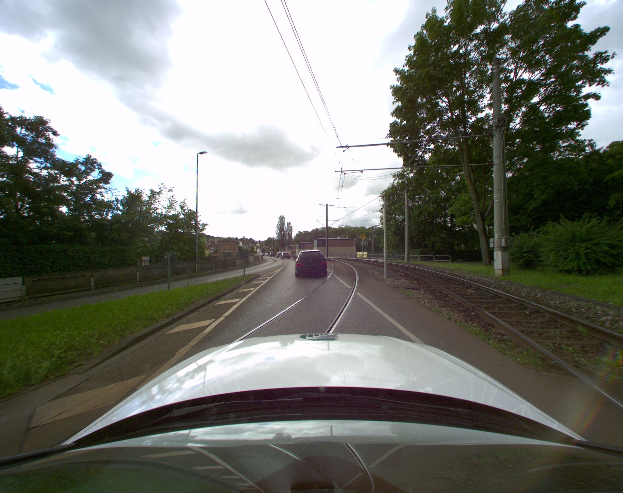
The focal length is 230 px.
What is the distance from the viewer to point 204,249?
2155cm

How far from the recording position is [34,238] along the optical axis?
1055 centimetres

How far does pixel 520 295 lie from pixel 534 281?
277cm

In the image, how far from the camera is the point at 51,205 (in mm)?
10650

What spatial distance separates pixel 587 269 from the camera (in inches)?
363

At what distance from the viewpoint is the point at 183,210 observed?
19.7m

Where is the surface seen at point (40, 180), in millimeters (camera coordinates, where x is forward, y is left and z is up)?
(10276, 12117, 2822)

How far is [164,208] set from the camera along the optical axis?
18776 millimetres

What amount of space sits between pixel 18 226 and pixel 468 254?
38.3 metres

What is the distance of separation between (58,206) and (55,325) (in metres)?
10.2

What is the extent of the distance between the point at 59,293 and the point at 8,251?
253 centimetres

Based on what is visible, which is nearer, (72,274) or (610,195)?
(72,274)

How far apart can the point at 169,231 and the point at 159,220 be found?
1406 mm

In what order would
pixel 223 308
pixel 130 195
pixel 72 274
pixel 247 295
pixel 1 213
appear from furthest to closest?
1. pixel 130 195
2. pixel 72 274
3. pixel 1 213
4. pixel 247 295
5. pixel 223 308

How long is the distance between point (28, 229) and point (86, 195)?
290 cm

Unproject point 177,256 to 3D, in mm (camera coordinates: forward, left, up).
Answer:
(20960, 12463, -1021)

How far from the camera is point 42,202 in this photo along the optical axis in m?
10.6

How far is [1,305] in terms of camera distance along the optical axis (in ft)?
27.3

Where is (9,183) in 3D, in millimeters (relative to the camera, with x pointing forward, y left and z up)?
(9628, 12669, 2521)

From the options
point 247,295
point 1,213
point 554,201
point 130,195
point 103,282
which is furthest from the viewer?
point 554,201

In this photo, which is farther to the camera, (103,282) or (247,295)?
(103,282)

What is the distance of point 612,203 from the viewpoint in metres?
13.5
